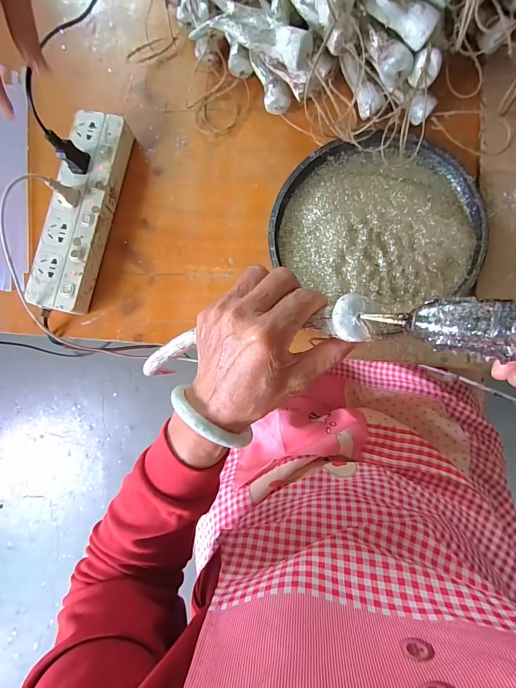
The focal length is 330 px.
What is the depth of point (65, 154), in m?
0.375
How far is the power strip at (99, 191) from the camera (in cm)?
41.8
